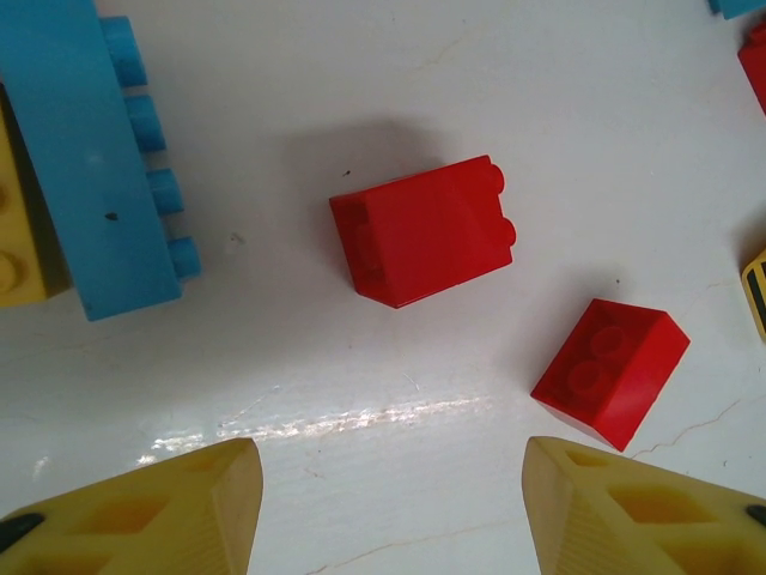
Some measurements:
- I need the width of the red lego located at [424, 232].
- 3.0cm
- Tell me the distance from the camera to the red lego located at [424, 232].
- 12.2cm
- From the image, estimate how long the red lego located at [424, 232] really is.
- 4.7cm
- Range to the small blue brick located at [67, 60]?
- 9.0cm
